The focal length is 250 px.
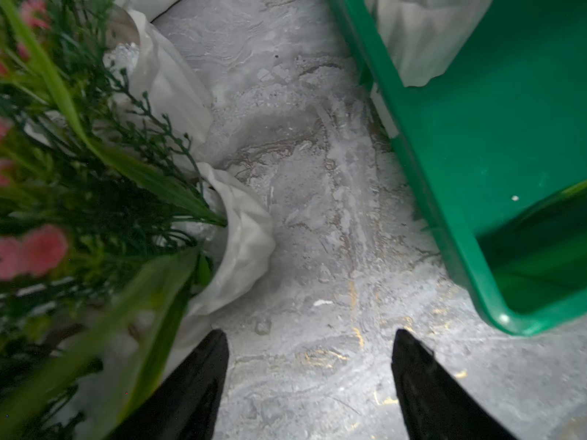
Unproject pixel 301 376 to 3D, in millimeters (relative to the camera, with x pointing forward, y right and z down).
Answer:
(194, 7, 112)

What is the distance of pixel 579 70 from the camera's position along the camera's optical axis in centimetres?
18.1

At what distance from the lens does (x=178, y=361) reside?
0.196 meters

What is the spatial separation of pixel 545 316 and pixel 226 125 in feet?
0.825

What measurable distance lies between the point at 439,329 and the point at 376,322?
47 millimetres

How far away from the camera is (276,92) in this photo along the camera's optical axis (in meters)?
0.223

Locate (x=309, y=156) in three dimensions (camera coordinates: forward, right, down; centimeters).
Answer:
(21.2, 1.5, -5.2)

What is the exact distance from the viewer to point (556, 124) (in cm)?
18.1

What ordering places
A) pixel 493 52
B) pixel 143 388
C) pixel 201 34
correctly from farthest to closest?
pixel 201 34 → pixel 493 52 → pixel 143 388

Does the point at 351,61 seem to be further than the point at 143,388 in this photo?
Yes

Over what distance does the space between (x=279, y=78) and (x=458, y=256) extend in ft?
0.652

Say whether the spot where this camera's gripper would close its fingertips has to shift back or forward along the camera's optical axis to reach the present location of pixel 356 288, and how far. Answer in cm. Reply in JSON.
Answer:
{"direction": "forward", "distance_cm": 9.7}

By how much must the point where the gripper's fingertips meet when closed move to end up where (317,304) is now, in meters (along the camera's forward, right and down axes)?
(0.101, 0.013, 0.016)

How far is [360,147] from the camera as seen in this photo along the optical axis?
20.6 cm

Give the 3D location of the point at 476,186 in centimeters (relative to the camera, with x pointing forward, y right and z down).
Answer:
(18.6, 14.7, -2.5)

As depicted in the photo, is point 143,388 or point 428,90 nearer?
point 143,388

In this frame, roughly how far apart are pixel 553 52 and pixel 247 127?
0.882 ft

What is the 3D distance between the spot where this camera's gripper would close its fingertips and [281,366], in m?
0.118

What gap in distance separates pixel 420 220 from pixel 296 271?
10.7 cm

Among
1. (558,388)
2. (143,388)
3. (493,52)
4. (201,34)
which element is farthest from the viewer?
(201,34)

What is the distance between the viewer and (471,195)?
0.611 feet

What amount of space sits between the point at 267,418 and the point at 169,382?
0.515 feet

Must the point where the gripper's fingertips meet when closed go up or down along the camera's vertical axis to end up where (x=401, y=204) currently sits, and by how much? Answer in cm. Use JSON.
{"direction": "up", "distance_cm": 5.9}

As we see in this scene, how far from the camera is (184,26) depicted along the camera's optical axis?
24.4cm

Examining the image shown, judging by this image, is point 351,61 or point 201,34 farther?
point 201,34

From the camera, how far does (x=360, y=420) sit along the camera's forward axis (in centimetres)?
18.5

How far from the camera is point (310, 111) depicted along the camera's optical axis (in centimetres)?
21.6
